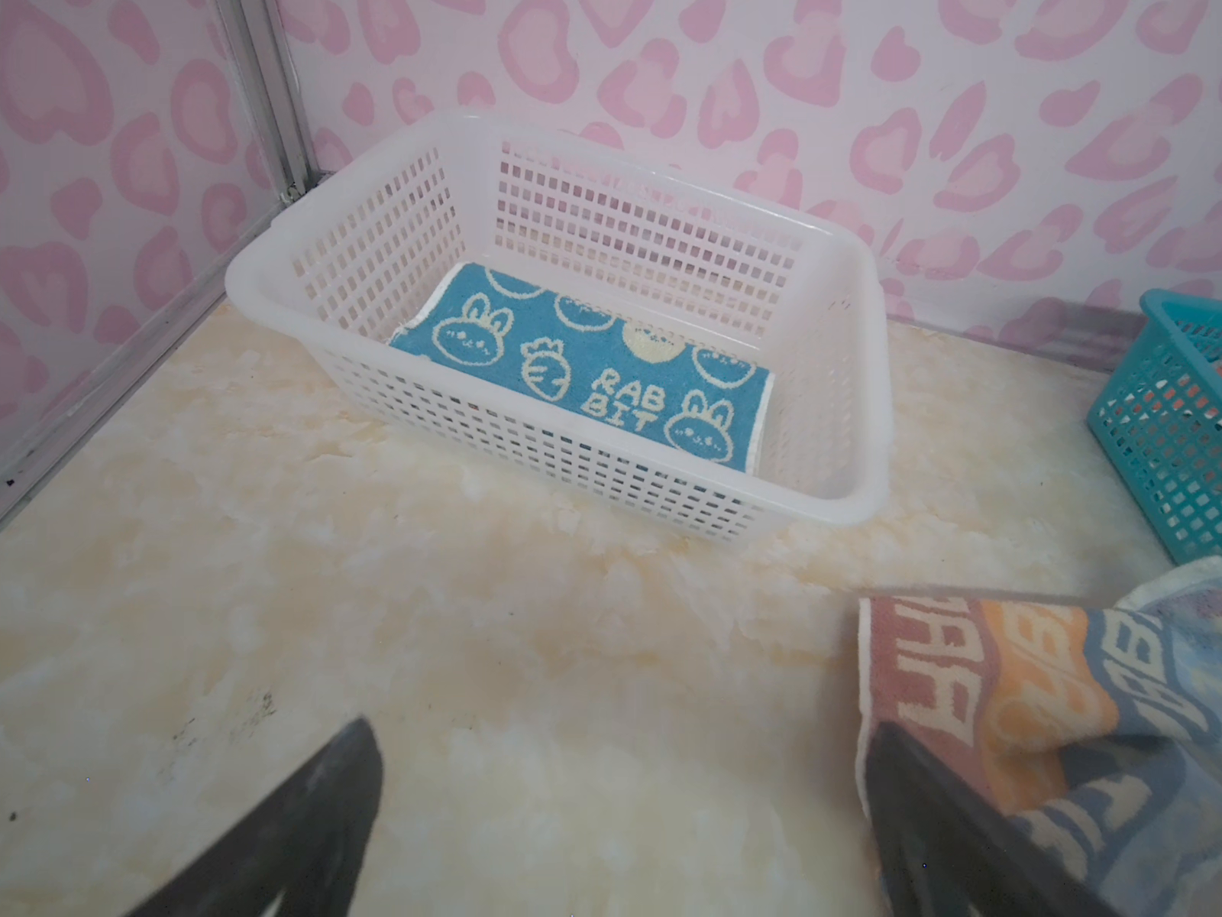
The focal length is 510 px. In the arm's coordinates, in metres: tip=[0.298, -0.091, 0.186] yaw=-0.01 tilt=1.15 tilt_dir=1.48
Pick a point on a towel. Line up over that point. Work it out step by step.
Towel: pixel (501, 329)
Going straight down, the gripper lands at: (545, 839)
Gap right in the image ≈ -0.057 m
Gap up in the image ≈ 0.289 m
Image right, in the arm's axes = (cos(yaw), sin(yaw)) = (cos(-0.01), sin(-0.01)) = (1.000, -0.010)
Image up, in the arm's axes = (-sin(yaw), cos(yaw)) = (0.010, 1.000)
Move = gap right · image right + gap up · image up = -0.057 · (1.000, -0.010) + 0.289 · (0.010, 1.000) = (-0.054, 0.290) m
Goal = tip + move = (0.298, -0.091) + (-0.054, 0.290) = (0.244, 0.199) m
Length of the move = √((-0.054)² + 0.290²) = 0.295 m
Lined up already (within 0.02 m)? 0.295 ≥ 0.02, so no
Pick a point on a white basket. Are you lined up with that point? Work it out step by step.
White basket: pixel (684, 256)
Going straight down, the gripper lands at: (545, 839)
Gap right in the image ≈ 0.081 m
Gap up in the image ≈ 0.364 m
Image right, in the arm's axes = (cos(yaw), sin(yaw)) = (cos(-0.01), sin(-0.01)) = (1.000, -0.010)
Image up, in the arm's axes = (-sin(yaw), cos(yaw)) = (0.010, 1.000)
Move = gap right · image right + gap up · image up = 0.081 · (1.000, -0.010) + 0.364 · (0.010, 1.000) = (0.085, 0.363) m
Goal = tip + move = (0.298, -0.091) + (0.085, 0.363) = (0.383, 0.272) m
Length of the move = √(0.085² + 0.363²) = 0.373 m
Lined up (within 0.02 m)? 0.373 ≥ 0.02, so no
